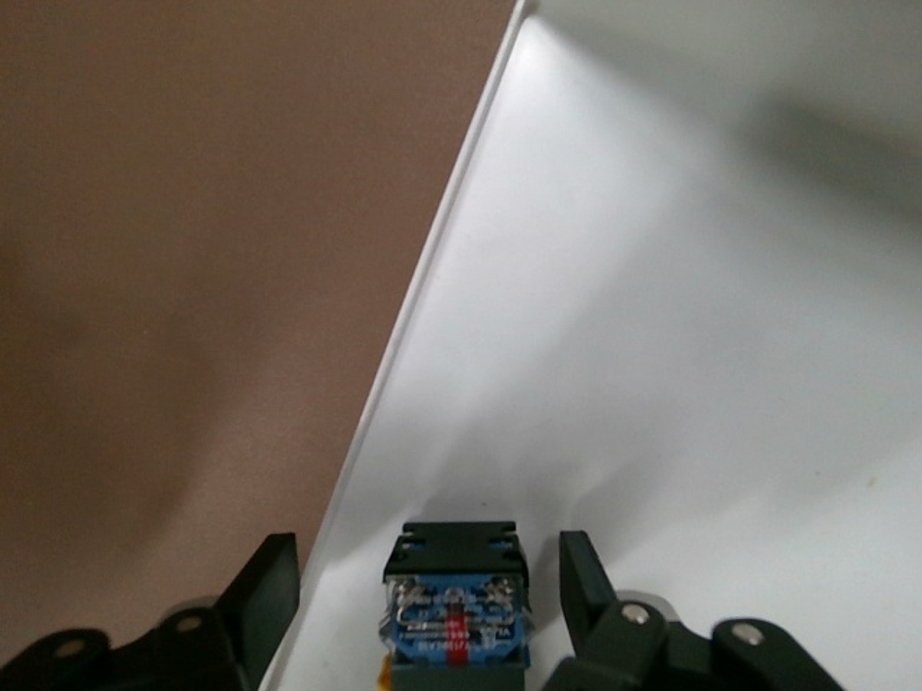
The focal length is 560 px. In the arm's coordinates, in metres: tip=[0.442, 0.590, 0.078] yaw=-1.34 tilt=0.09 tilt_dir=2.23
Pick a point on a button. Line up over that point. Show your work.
Button: at (457, 638)
Where the gripper would land: (427, 550)
Error right in the picture ≈ 0.010 m
Error up in the picture ≈ -0.014 m
Picture right, in the arm's axes = (cos(yaw), sin(yaw)) = (cos(-1.34), sin(-1.34)) = (0.229, -0.973)
Picture up, in the arm's axes = (-sin(yaw), cos(yaw)) = (0.973, 0.229)
Move = error right * picture right + error up * picture up = 0.010 * (0.229, -0.973) + (-0.014) * (0.973, 0.229) = (-0.011, -0.013) m
Goal = tip + move = (0.442, 0.590) + (-0.011, -0.013) = (0.431, 0.577) m
Distance to move = sqrt((-0.011)^2 + (-0.013)^2) = 0.017 m
Lined up already (within 0.02 m)? 0.017 < 0.02, so yes
